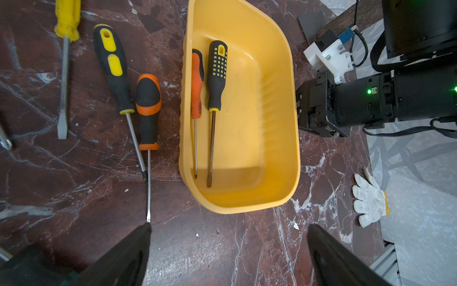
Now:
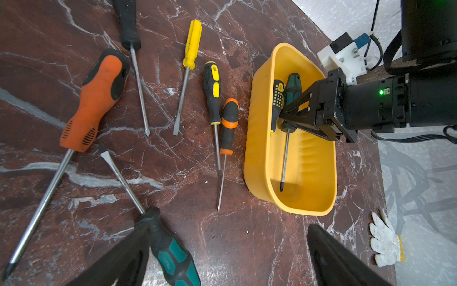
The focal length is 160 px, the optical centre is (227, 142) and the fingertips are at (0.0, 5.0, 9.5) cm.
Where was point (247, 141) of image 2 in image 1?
[180, 128]
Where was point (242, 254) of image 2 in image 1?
[192, 261]
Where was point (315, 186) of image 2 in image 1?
[277, 166]
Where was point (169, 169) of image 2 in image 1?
[60, 186]
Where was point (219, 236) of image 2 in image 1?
[156, 250]
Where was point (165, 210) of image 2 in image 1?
[62, 240]
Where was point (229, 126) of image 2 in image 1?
[144, 113]
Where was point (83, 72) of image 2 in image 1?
out of view
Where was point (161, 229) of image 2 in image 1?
[40, 274]
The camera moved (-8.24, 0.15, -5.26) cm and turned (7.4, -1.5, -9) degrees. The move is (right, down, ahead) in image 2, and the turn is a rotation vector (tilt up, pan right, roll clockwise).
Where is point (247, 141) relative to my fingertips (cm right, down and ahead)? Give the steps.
In image 1: (180, 128)
Lens distortion: small
Corrected for the turn = (180, 128) rotated by (-7.4, 1.5, 9) degrees = (186, 142)
Parallax in x = 186 - 247 = -61 px
Pixels from centre = 186 - 227 = -41 px
Depth = (focal length * move right - pixels from centre * move ahead) / parallax = (160 * (-8.24) - (-41) * (-5.26)) / (-61) = (-1318.4 - 215.66) / (-61) = -1534.06 / (-61) = 25.1 cm
Right of the camera ~ 3.2 cm
Down from the camera ~ 0.0 cm
From the fingertips = (right, down, depth) - fingertips = (3.2, 0.0, 25.1) - (0.0, 5.0, 9.5) = (3.2, -5.0, 15.6) cm
Would the fingertips close on that exact spot? no
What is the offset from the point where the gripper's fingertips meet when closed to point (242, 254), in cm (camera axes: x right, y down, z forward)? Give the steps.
In image 1: (192, 261)
Lens distortion: small
Corrected for the turn = (192, 261) rotated by (-7.4, 1.5, 9) degrees = (171, 288)
Parallax in x = 171 - 242 = -71 px
Pixels from centre = 171 - 227 = -56 px
Depth = (focal length * move right - pixels from centre * move ahead) / parallax = (160 * (-8.24) - (-56) * (-5.26)) / (-71) = (-1318.4 - 294.56) / (-71) = -1612.96 / (-71) = 22.7 cm
Right of the camera ~ 2.2 cm
Down from the camera ~ 14.8 cm
From the fingertips = (right, down, depth) - fingertips = (2.2, 14.8, 22.7) - (0.0, 5.0, 9.5) = (2.2, 9.8, 13.2) cm
Would the fingertips close on that exact spot? no
